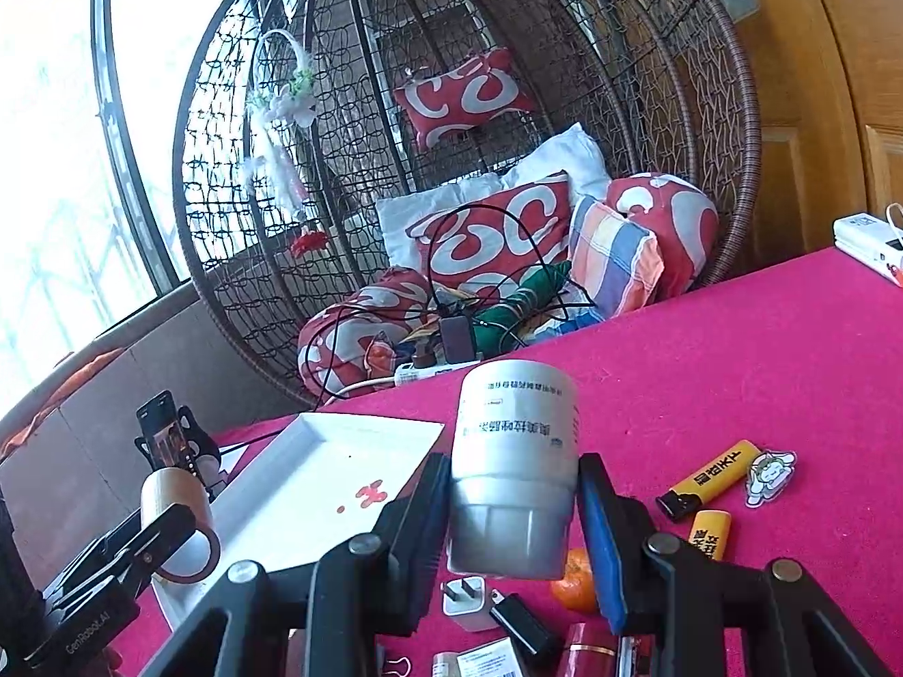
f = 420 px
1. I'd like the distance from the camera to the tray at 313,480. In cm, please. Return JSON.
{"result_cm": 42.4}
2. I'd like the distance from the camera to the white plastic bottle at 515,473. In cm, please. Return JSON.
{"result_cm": 10.1}
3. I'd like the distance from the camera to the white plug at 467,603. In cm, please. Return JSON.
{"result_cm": 21.6}
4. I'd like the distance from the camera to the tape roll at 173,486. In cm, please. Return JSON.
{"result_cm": 16.9}
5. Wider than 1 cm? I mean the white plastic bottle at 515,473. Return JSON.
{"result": true}
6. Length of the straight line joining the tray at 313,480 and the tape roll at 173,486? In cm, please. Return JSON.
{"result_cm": 26.7}
